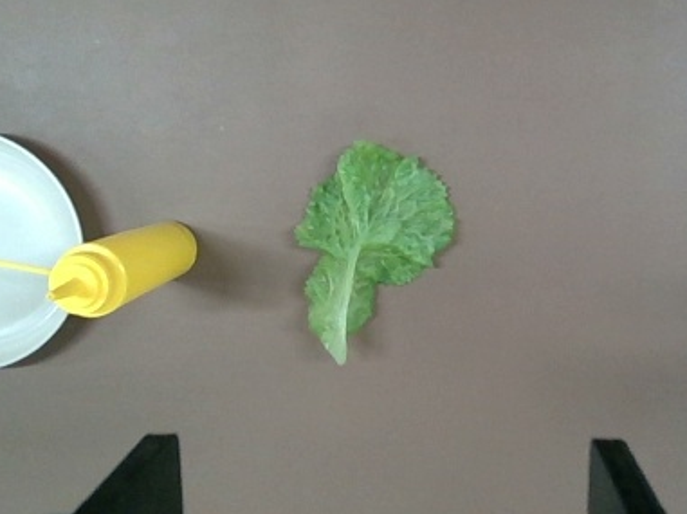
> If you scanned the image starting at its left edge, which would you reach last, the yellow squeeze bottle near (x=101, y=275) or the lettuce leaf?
The lettuce leaf
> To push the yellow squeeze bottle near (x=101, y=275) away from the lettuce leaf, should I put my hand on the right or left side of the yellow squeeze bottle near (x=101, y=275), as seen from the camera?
Right
